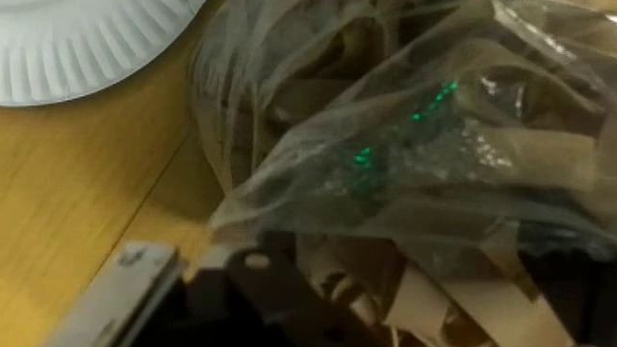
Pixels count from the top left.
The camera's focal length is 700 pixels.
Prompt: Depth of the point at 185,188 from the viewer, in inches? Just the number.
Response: 14.6

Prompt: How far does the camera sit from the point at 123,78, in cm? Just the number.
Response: 32.4

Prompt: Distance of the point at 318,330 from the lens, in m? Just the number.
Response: 0.097

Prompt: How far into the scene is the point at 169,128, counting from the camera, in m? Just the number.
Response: 0.353

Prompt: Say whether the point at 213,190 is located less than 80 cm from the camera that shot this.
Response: yes

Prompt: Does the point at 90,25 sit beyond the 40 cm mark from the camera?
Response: no

